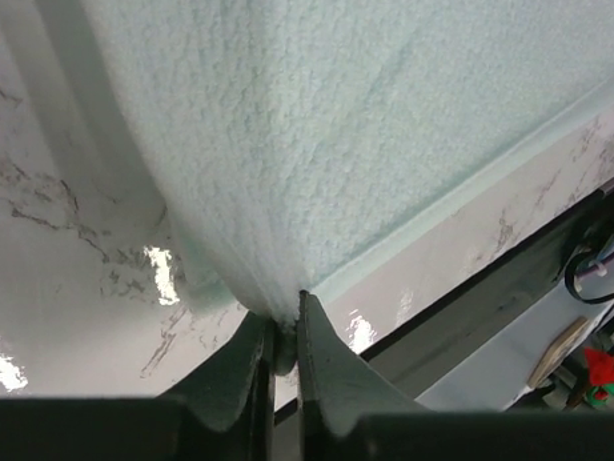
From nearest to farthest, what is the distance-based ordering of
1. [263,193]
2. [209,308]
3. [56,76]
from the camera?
[56,76], [263,193], [209,308]

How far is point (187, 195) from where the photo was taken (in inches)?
4.66

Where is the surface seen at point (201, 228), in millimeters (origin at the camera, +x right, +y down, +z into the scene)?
(-25, 0, 124)

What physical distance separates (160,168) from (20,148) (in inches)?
1.12

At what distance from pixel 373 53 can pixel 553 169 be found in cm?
19.1

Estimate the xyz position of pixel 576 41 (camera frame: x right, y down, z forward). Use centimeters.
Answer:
(10.3, -7.2, 20.3)

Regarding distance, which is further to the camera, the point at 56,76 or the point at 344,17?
the point at 344,17

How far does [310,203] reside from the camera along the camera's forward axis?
15.1 centimetres

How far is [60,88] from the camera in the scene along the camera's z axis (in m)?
0.091

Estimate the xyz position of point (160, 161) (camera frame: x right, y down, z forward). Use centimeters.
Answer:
(-3.2, -1.5, 11.2)

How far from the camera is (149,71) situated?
0.099 m

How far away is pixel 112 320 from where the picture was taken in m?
0.136

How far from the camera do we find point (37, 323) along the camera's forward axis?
0.120 meters

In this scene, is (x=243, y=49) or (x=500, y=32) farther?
(x=500, y=32)

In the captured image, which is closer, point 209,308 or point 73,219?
point 73,219

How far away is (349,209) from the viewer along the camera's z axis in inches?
6.55

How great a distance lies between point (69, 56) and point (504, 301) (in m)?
0.355

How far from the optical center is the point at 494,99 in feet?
0.625

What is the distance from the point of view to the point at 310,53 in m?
0.122

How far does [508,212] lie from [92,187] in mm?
232

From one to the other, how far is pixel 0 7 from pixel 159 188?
0.161ft

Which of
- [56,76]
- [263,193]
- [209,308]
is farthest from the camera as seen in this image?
[209,308]

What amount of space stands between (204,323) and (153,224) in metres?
0.050
